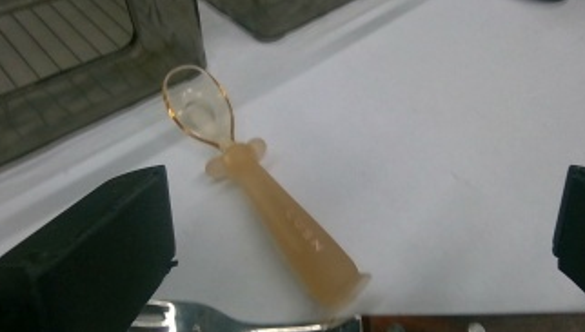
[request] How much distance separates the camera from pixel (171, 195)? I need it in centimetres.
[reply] 16.8
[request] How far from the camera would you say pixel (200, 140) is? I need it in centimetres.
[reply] 17.7
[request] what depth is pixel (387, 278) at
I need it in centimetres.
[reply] 14.7
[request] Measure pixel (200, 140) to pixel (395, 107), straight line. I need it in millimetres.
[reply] 99
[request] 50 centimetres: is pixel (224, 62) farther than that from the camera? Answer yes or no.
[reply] No.
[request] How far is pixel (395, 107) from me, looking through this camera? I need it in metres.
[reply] 0.202
